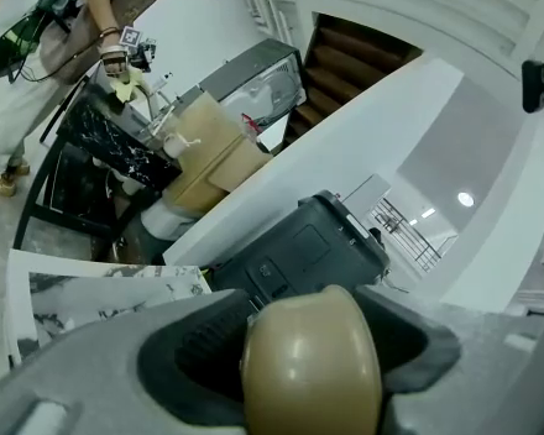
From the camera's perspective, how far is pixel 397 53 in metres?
1.05

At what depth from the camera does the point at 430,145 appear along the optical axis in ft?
8.74

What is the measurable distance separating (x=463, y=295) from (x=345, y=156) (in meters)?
1.04

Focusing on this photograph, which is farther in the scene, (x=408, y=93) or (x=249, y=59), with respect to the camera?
(x=249, y=59)

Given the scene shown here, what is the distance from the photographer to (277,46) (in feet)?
4.15

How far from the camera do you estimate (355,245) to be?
0.79 m

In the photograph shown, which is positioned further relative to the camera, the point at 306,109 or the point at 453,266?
the point at 306,109

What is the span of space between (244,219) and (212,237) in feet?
0.63

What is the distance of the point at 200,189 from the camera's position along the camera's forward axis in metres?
0.88

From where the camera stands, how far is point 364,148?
4.106 ft

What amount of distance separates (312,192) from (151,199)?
1.15m

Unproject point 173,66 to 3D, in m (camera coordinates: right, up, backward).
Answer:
(-1.484, 2.087, -2.068)

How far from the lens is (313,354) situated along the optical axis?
7.8 cm

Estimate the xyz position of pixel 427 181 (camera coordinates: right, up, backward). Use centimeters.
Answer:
(343.3, 77.4, -323.7)

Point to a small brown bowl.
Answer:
(310, 378)

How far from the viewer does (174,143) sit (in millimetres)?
758

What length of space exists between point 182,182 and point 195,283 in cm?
51.9

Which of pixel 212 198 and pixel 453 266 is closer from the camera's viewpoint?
pixel 453 266
